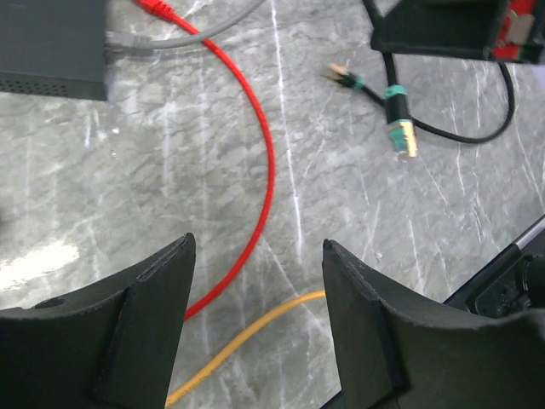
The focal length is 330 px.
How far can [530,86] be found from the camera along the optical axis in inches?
19.19

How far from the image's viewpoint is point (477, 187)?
0.385 m

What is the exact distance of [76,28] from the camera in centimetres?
22.2

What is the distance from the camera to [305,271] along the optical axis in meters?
0.275

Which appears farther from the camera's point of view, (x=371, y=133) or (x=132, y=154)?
(x=371, y=133)

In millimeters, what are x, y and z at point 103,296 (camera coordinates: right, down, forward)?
(-40, 22, 80)

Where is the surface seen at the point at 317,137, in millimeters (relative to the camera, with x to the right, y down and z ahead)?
(43, -64, 311)

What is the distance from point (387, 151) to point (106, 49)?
0.270m

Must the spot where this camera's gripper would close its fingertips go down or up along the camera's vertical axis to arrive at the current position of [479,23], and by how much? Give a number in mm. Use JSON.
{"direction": "up", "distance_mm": 99}

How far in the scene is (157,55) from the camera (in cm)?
26.8

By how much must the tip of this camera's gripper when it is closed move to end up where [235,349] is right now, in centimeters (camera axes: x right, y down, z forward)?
(-2.0, 8.5, 8.9)

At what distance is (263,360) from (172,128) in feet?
0.621

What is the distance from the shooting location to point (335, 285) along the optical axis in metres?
0.123

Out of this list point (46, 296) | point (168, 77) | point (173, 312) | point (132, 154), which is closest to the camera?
point (173, 312)

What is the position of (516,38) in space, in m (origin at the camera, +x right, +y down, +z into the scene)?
(0.090, -0.061, 0.121)

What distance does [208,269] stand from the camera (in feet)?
0.803

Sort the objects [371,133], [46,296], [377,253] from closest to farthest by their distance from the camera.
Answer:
[46,296], [377,253], [371,133]

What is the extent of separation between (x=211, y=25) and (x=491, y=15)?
0.227 m

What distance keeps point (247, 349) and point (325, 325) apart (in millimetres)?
69

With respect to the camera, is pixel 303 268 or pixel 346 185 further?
pixel 346 185

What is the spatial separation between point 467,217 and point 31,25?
0.423m

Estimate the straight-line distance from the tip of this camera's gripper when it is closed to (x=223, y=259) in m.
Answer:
0.108

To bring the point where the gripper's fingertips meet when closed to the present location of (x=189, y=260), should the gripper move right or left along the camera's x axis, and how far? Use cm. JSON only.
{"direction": "left", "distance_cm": 2.9}

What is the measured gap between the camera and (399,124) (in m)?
0.190

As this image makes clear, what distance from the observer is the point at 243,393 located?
234mm

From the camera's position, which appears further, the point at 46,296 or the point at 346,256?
the point at 46,296

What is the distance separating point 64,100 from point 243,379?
9.24 inches
